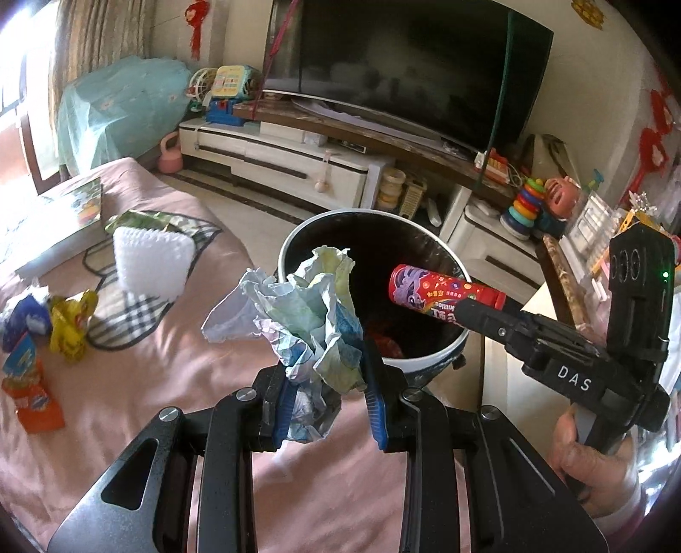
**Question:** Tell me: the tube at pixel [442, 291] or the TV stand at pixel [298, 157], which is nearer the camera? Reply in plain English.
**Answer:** For the tube at pixel [442, 291] versus the TV stand at pixel [298, 157], closer to the camera is the tube.

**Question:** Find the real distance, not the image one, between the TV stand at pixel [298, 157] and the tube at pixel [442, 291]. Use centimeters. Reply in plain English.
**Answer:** Measured in 3D, the distance from the TV stand at pixel [298, 157] to the tube at pixel [442, 291] is 100.0 cm.

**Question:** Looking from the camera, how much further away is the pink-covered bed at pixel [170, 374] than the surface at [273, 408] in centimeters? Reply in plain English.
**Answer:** The extra depth of the pink-covered bed at pixel [170, 374] over the surface at [273, 408] is 9.4 cm.

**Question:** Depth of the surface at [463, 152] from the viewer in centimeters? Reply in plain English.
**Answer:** The z-distance from the camera to the surface at [463, 152] is 90.3 cm.

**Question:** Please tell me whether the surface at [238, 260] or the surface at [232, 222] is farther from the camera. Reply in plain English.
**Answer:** Of the surface at [238, 260] and the surface at [232, 222], the more remote from the camera is the surface at [232, 222].

